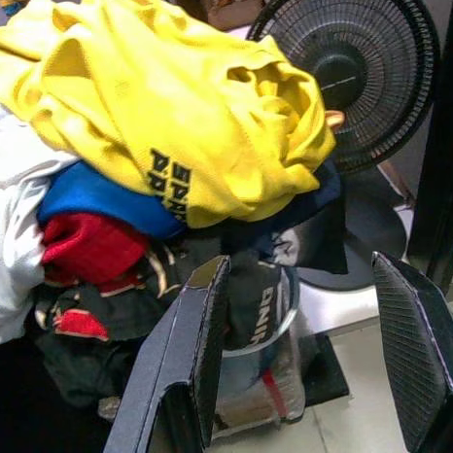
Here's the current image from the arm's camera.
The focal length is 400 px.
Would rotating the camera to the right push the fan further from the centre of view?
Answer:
no
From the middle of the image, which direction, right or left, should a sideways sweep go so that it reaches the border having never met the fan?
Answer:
left
